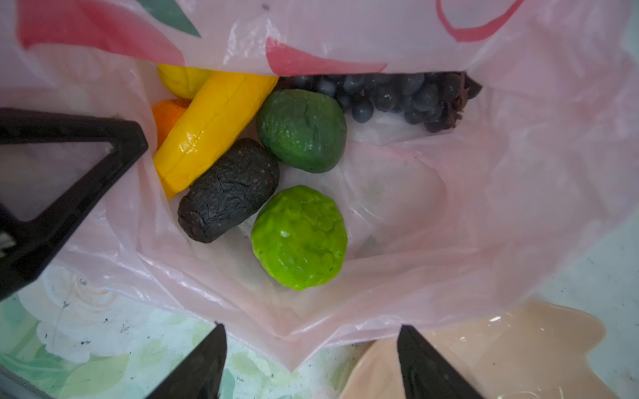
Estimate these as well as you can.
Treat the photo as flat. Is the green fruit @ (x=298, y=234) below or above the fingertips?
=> The green fruit @ (x=298, y=234) appears above the fingertips in the photo.
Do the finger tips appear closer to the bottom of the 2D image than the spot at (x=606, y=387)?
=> No.
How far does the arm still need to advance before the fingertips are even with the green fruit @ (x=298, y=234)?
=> 60 mm ahead.
